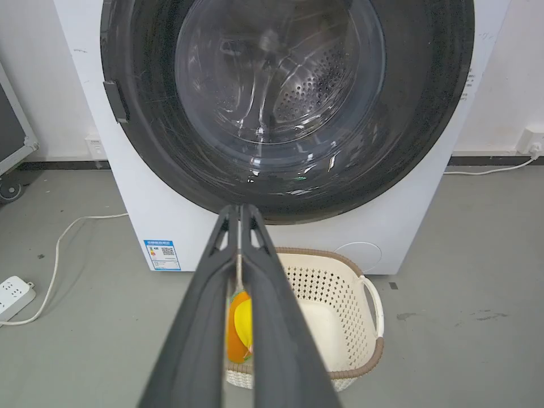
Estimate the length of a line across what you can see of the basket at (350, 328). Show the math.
True size ≈ 22.9 cm
Edges: (317, 250), (369, 371)
Apparent size = √((369 − 317)² + (371 − 250)²) = 132 px
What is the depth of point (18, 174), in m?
1.17
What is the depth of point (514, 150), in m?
1.00
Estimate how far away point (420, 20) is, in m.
0.32
